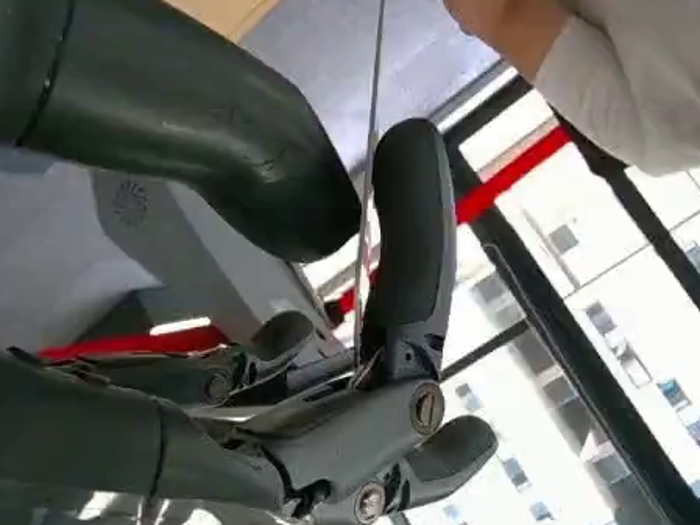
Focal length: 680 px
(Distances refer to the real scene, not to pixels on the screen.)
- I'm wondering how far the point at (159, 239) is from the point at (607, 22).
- 0.92 m
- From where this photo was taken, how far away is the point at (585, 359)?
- 3.13 m
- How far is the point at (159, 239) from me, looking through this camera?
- 1.35 m
